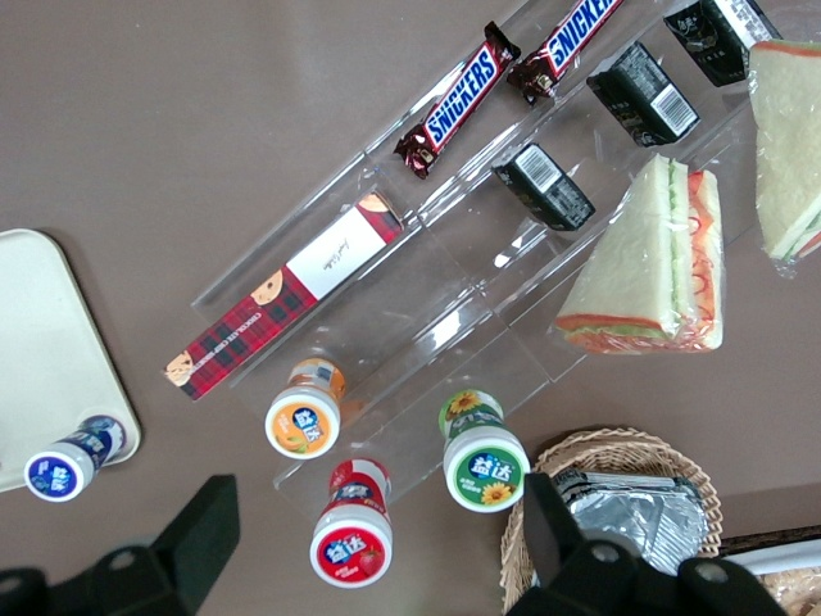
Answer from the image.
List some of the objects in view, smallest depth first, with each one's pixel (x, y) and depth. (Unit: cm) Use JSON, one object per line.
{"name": "wrapped sandwich", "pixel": [653, 280], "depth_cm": 28.3}
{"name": "wrapped sandwich", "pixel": [784, 76], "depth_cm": 31.0}
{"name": "small black box", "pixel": [631, 85], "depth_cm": 34.4}
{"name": "small black box", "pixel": [553, 198], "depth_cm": 36.1}
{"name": "orange capped bottle", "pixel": [303, 421], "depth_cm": 36.6}
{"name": "chocolate bar", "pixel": [361, 232], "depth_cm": 39.5}
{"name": "chocolate bar", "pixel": [538, 75], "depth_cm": 43.3}
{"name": "chocolate bar", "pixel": [420, 148], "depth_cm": 44.4}
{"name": "silver foil package", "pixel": [665, 519], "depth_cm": 50.5}
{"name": "white plastic tray", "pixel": [57, 372], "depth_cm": 52.7}
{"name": "wicker basket", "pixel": [626, 451], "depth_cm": 53.1}

